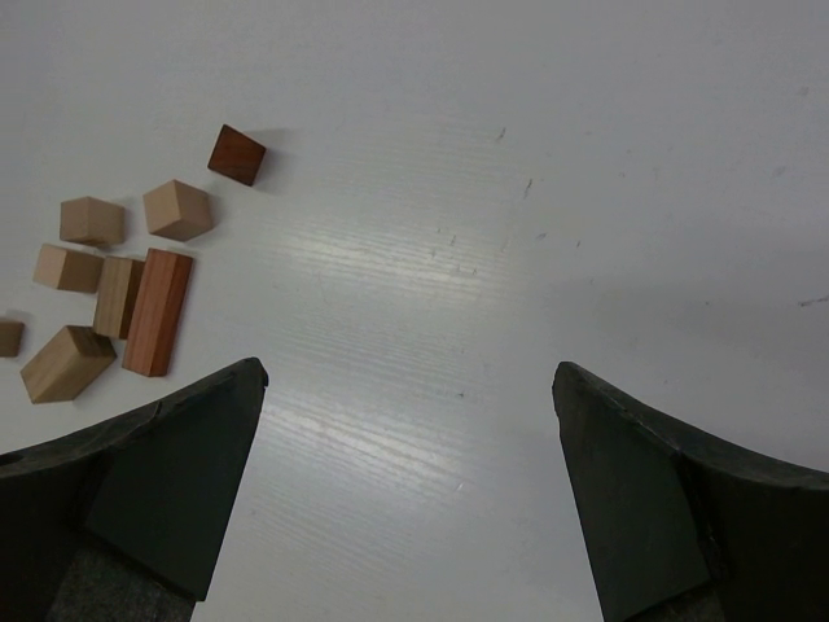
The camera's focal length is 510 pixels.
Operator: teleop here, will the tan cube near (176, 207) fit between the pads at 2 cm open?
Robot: nope
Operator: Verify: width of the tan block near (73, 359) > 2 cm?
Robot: yep
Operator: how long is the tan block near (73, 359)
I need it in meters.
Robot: That's around 0.065 m.
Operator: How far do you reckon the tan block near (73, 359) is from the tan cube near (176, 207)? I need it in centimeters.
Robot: Looks like 13.7 cm.
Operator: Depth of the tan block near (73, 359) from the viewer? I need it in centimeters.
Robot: Roughly 36.0 cm from the viewpoint.
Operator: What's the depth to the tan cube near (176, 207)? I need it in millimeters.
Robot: I'd estimate 338 mm.
